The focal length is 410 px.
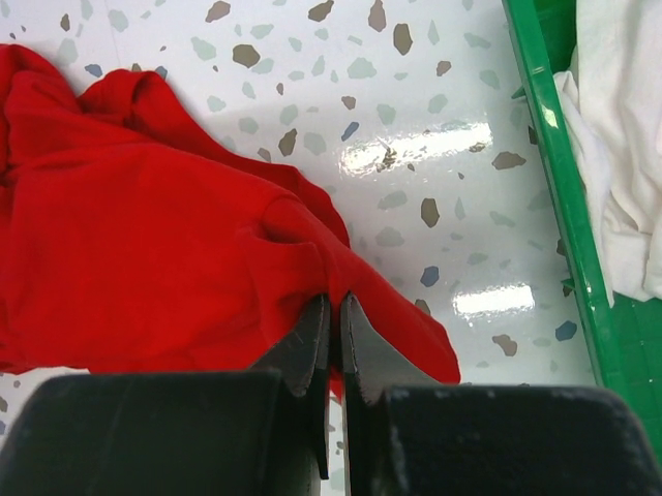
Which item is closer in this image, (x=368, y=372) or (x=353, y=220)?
(x=368, y=372)

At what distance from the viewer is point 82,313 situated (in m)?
0.272

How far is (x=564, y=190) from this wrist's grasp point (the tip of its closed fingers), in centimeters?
14.3

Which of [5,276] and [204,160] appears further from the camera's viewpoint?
[5,276]

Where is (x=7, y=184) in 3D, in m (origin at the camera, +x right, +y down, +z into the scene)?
(-0.239, -0.051, 0.290)

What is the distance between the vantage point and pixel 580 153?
0.685ft

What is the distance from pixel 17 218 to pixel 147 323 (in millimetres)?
110

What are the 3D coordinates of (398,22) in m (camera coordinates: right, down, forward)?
(0.040, -0.157, 0.272)

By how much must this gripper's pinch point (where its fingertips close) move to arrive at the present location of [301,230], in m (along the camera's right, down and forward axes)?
(-0.013, -0.027, 0.010)

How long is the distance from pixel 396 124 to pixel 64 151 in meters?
0.227

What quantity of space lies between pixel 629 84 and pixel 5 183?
40.7 cm

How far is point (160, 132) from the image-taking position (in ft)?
0.947

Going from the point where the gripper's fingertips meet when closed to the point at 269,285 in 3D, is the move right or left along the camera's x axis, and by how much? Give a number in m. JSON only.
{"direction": "left", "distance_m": 0.021}

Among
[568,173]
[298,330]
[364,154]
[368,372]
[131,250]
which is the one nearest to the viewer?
[368,372]

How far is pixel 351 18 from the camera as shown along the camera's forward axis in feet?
0.909

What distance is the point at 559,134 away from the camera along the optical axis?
208 mm

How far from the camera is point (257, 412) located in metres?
0.034

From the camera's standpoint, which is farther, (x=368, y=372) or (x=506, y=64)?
(x=506, y=64)

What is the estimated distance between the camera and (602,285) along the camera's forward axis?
213 mm

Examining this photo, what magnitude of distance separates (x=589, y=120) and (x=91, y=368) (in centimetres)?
36.3

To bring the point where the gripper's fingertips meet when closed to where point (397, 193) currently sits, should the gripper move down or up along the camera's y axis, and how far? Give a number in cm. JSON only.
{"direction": "up", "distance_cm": 6.1}

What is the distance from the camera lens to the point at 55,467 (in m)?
0.029

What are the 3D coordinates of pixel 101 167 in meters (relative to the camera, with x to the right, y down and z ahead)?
(-0.146, -0.053, 0.248)

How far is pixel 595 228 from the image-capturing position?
213 millimetres

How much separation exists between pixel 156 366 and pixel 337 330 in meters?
0.211

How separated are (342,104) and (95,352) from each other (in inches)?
9.56

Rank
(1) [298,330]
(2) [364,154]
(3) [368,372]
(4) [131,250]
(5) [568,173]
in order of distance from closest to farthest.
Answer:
(3) [368,372], (1) [298,330], (5) [568,173], (4) [131,250], (2) [364,154]
